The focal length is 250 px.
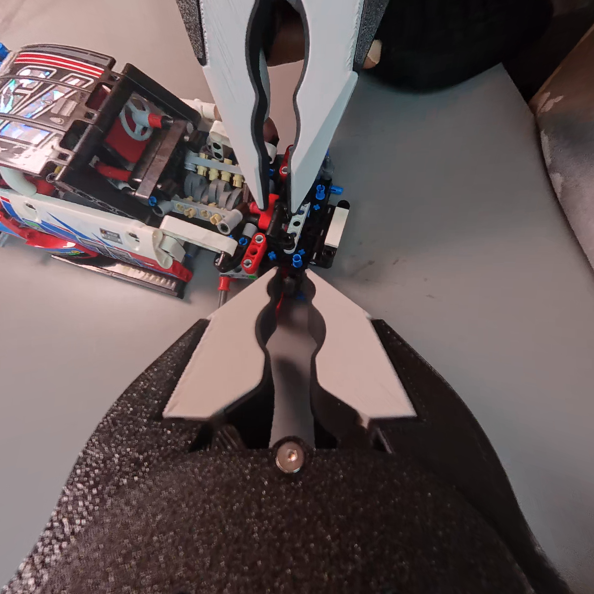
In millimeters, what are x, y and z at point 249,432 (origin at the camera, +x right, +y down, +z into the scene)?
(-27, 76, 140)

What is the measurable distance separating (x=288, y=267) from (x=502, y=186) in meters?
0.160

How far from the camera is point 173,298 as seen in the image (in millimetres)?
166

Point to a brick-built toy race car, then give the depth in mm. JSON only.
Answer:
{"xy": [96, 167], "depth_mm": 126}

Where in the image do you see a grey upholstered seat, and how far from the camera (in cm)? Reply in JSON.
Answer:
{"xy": [566, 167], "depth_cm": 16.1}

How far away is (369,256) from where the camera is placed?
0.544ft

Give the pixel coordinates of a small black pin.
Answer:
[287,284]

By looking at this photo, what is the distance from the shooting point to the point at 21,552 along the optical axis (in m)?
0.133

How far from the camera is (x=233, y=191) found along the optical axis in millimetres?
147

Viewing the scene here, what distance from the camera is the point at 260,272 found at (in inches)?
6.11

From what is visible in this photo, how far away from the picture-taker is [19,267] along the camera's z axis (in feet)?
0.582

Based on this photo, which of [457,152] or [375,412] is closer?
[375,412]

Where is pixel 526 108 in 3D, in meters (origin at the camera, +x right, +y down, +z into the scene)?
(0.172, -0.142, 0.187)

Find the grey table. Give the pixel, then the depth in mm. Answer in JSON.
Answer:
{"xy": [449, 225], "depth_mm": 168}

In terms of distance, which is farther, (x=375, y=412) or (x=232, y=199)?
(x=232, y=199)

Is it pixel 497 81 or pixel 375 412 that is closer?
pixel 375 412

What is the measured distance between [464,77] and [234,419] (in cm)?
27.2

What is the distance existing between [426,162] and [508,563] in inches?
8.18

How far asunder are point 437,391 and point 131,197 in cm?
15.8

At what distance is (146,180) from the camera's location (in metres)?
0.127

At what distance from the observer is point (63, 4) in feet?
0.817
